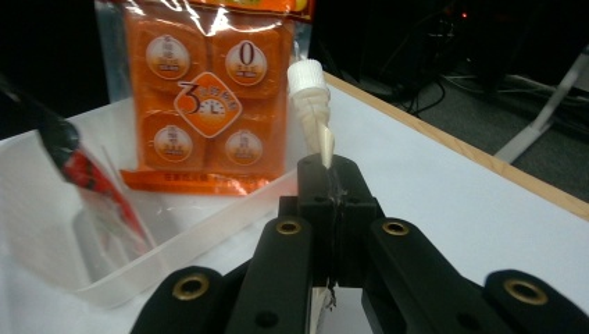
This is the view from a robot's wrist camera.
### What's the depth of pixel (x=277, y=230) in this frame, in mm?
~72 millimeters.

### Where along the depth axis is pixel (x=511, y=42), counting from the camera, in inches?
~51 inches.

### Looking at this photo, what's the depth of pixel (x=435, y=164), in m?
~0.35 meters.

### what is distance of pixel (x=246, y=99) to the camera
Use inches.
~11 inches.

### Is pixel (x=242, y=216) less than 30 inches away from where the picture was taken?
Yes.

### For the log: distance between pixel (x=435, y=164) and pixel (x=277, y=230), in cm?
~33 centimeters.

